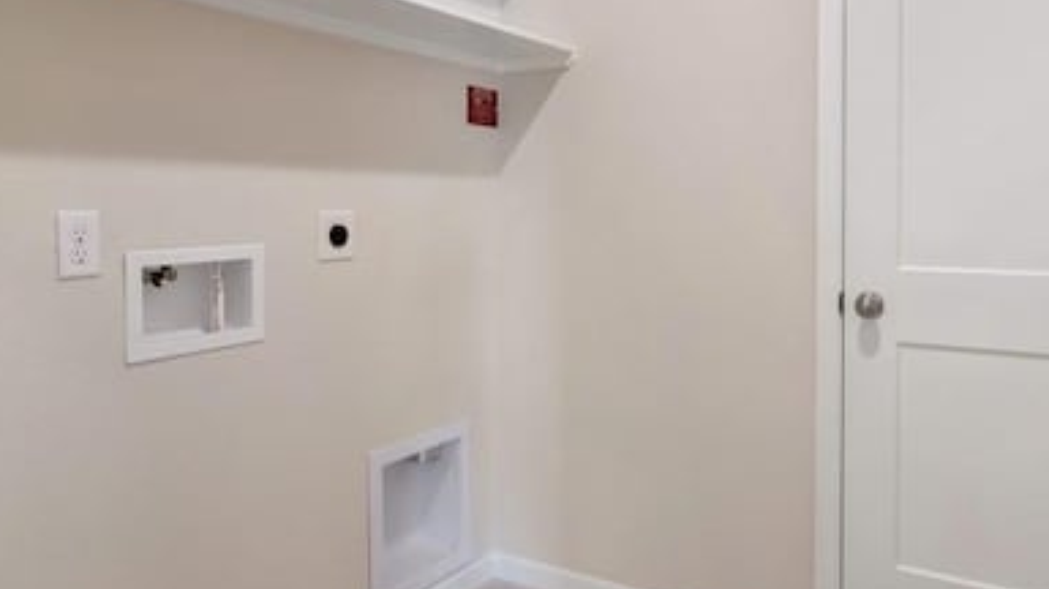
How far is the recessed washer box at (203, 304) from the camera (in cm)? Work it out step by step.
Edge pixels: (125, 304), (265, 304)
Actual size ≈ 30.3 cm
Size in the image = 265 − 125 = 140 px
Focal length ≈ 820 px
Depth = focal length × actual size / size in the image = 820 × 30.3 / 140 = 177.5 cm
